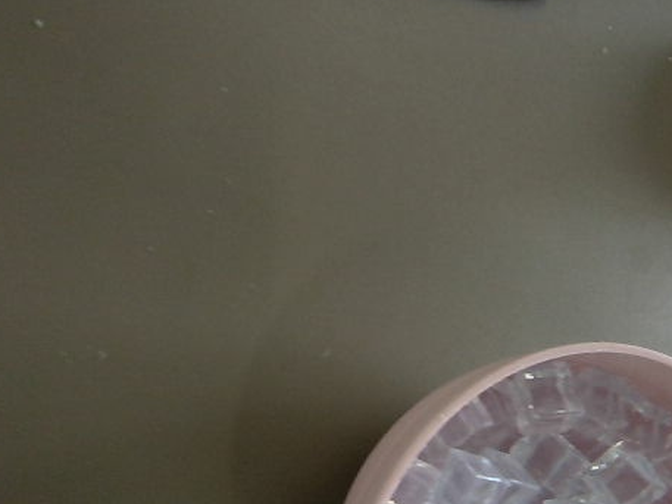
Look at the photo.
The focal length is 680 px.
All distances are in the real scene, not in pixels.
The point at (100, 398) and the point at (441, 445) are 14 cm apart.
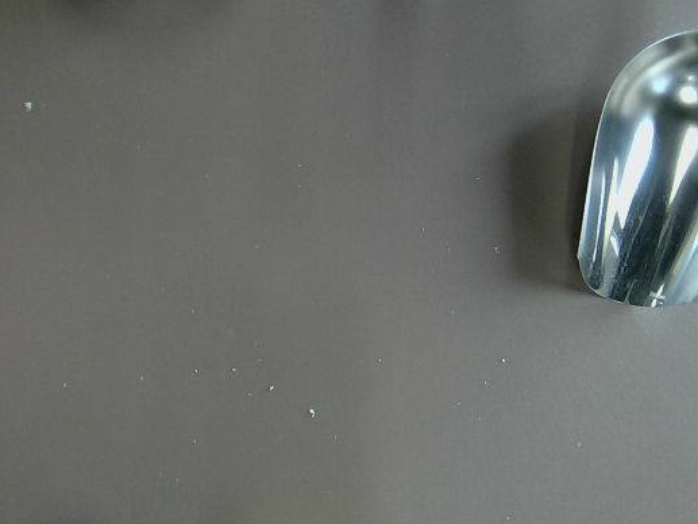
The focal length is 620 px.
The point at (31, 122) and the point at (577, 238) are 34 cm apart.
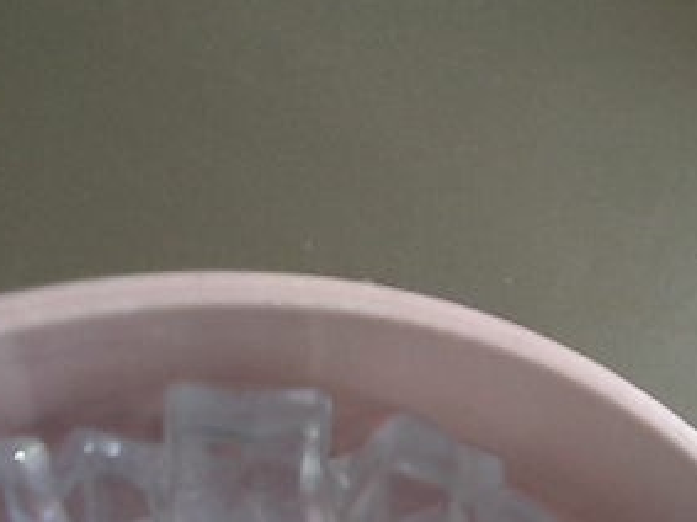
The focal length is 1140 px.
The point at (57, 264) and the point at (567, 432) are 10 cm apart.
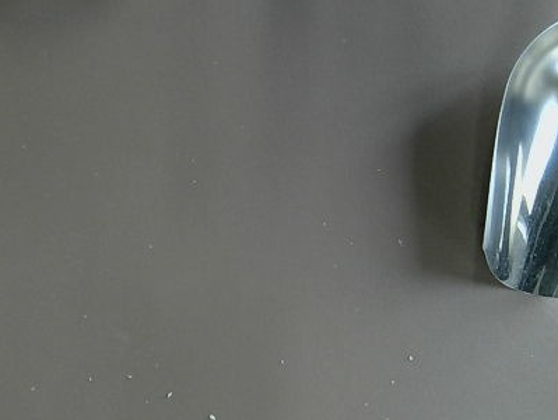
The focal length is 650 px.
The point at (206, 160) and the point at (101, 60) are 9 cm apart.
